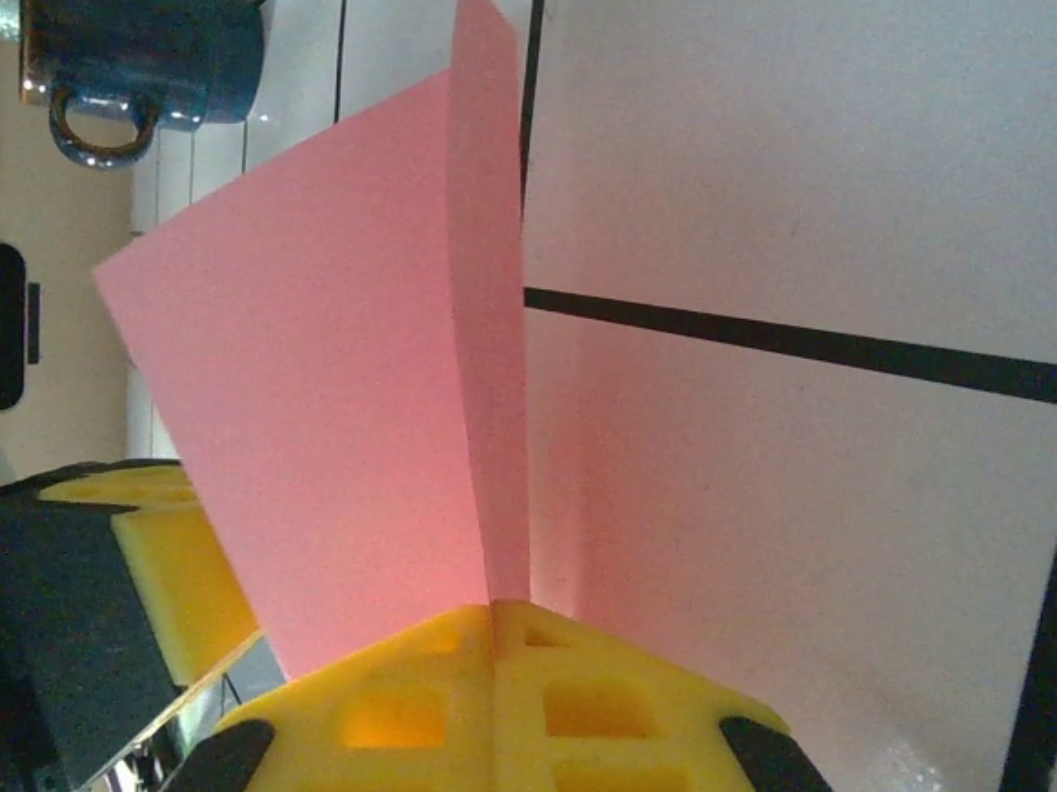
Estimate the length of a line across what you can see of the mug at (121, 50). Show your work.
Physical size ≈ 8.3 cm
Edges: (22, 50), (264, 50)
Size in pixels = 264 - 22 = 242 px
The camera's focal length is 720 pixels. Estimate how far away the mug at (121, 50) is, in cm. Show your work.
Depth = focal length × physical size / size in pixels = 720 × 8.3 / 242 = 24.7 cm
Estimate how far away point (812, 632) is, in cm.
9.4
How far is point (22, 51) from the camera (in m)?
0.240
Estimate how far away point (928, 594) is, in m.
0.082
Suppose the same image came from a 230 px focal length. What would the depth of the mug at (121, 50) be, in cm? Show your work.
Depth = focal length × physical size / size in pixels = 230 × 8.3 / 242 = 7.9 cm
